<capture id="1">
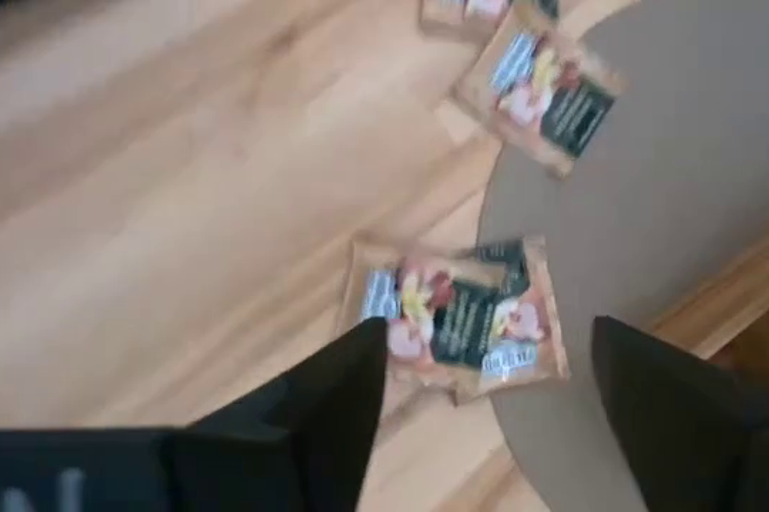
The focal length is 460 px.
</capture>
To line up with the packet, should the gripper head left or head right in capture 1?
Right.

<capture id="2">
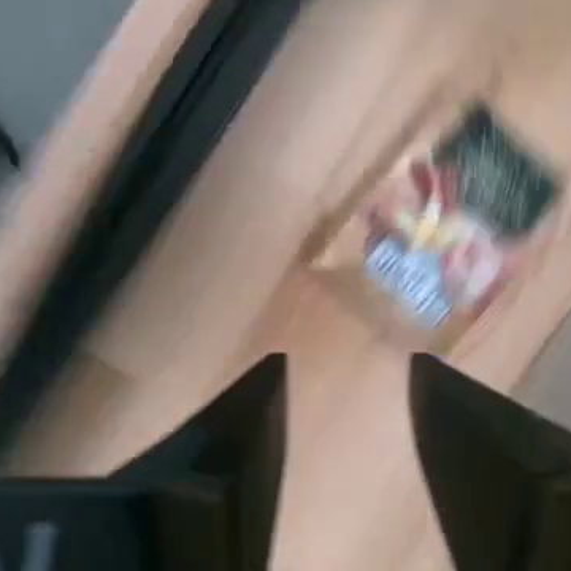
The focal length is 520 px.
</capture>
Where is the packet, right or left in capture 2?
Right.

